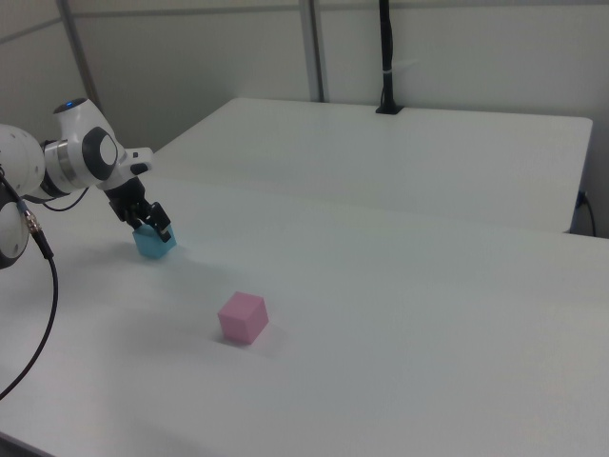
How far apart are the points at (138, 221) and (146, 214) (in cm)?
8.7
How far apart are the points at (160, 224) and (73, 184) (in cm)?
22.3
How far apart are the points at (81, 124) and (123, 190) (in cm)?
17.3
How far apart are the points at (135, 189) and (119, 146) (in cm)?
9.7
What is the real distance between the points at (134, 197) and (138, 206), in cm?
2.3
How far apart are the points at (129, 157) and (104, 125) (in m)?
0.085
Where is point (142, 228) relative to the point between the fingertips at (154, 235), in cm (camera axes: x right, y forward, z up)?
-3.4, 2.0, 1.5
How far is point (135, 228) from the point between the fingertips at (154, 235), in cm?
4.8
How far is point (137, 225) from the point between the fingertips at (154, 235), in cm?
4.8
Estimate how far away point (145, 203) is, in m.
1.237
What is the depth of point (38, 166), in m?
0.839
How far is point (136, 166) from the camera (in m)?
1.171
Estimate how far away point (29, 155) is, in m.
0.819
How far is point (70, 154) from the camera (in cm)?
103.3
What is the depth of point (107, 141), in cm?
108.4
